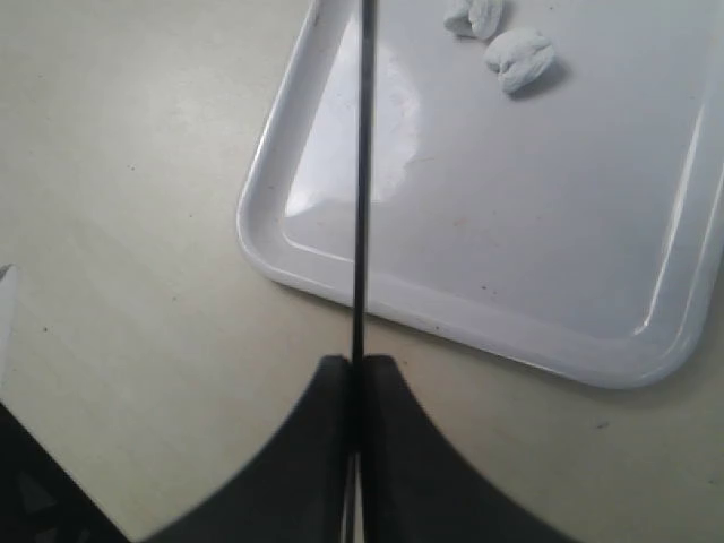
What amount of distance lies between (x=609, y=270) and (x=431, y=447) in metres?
0.158

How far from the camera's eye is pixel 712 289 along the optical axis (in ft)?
0.661

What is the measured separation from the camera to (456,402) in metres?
0.220

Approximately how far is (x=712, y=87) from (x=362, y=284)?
15.7 centimetres

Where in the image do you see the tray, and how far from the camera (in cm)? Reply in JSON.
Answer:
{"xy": [509, 226], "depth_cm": 22.7}

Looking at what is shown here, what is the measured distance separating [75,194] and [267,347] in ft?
0.442

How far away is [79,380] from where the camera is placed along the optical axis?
26.6 centimetres

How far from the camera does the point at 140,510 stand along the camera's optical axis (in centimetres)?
24.5

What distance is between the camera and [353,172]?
0.250 m

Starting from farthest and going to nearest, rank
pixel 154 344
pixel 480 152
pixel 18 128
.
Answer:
pixel 18 128 → pixel 154 344 → pixel 480 152

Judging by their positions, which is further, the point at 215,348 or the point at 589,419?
the point at 215,348

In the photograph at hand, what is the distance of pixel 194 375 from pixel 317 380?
0.166m

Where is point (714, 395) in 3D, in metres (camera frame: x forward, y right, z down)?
(0.198, 0.125, 0.052)

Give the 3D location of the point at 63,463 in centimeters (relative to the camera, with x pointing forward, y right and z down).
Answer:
(26.0, -13.7, 9.9)

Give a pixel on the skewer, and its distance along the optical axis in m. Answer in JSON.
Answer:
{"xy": [364, 170], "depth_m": 0.247}

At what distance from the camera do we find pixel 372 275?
237 mm

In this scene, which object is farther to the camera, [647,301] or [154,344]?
[154,344]

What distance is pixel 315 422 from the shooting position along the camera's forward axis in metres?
0.088

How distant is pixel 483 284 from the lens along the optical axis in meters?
0.225
